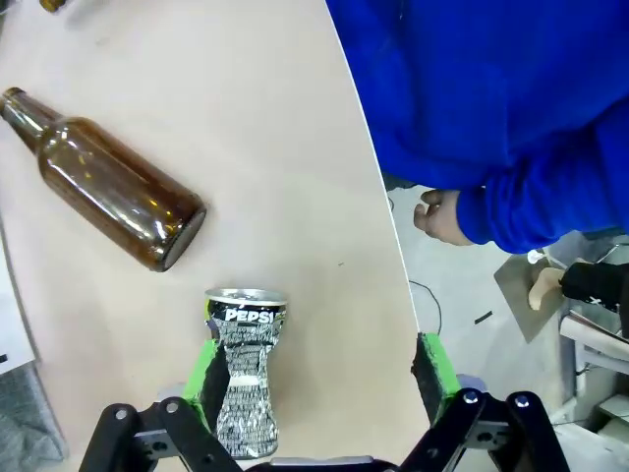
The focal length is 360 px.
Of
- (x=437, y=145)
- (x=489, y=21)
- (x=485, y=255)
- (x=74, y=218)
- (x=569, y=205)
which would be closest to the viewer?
(x=489, y=21)

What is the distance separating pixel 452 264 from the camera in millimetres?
1183

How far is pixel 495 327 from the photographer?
3.990 feet

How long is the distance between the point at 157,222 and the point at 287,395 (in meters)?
0.15

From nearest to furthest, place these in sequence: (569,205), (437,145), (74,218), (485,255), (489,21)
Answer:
1. (489,21)
2. (74,218)
3. (569,205)
4. (437,145)
5. (485,255)

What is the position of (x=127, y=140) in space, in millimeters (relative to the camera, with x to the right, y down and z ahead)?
(-138, -75, 228)

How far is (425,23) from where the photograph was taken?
0.762 ft

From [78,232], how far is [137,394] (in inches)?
5.02

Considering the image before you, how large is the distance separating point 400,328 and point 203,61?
25.4 centimetres

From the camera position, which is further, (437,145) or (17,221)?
(437,145)

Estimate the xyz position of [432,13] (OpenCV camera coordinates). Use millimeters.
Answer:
(90, -175, 220)

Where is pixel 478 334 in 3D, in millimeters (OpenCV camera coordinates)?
(611, 344, 1201)

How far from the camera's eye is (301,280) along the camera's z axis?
0.25 m

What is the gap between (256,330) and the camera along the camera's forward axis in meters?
0.20

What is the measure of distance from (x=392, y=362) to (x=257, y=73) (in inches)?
9.55

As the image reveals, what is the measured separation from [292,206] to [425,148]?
0.17m

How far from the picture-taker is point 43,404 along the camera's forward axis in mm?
203

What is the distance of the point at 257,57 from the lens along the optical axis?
246mm

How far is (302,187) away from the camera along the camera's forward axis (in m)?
0.25

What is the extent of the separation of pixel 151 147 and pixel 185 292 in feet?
0.35

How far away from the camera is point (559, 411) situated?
1.29 meters

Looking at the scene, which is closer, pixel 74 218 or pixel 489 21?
pixel 489 21
